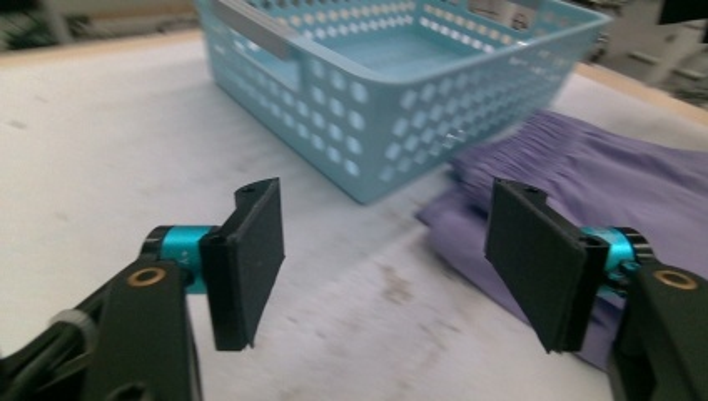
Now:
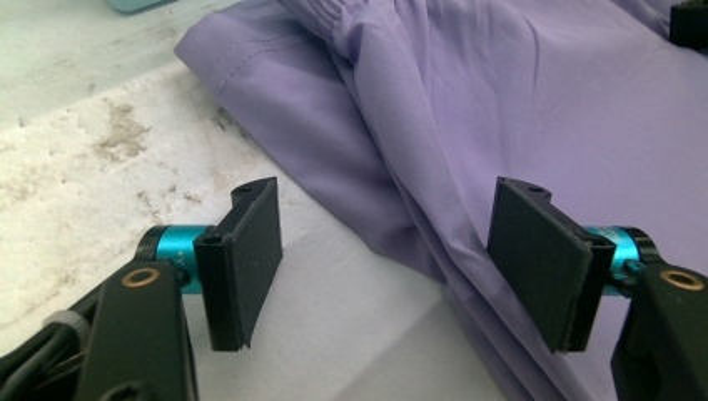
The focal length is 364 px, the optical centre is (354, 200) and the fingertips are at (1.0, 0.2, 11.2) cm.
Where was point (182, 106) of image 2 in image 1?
[422, 266]
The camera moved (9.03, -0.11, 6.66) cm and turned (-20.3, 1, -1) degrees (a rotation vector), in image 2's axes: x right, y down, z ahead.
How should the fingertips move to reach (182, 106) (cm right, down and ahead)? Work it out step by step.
Same point in image 1: (422, 266)
Lens distortion: small
Corrected for the turn = (422, 266) rotated by (20.3, -1, 1) degrees = (415, 137)
Disparity in x = 415 − 182 = 233 px
Pixels from centre = 415 − 354 = 61 px
Depth = (focal length × move right − pixels from centre × move ahead) ÷ disparity = (364 × 9.03 − 61 × 6.66) ÷ 233 = (3286.92 − 406.26) ÷ 233 = 2880.66 ÷ 233 = 12.4 cm
Right of the camera = (x − centre x) × depth ÷ focal length = (182 − 354) × 12.4 ÷ 364 = -5.9 cm
Down from the camera = (y − centre y) × depth ÷ focal length = (106 − 200) × 12.4 ÷ 364 = -3.2 cm
Offset = (right, down, depth) − fingertips = (-5.9, -3.2, 12.4) − (1.0, 0.2, 11.2) = (-6.9, -3.4, 1.2) cm
If I closed now, would that point be between the fingertips? no
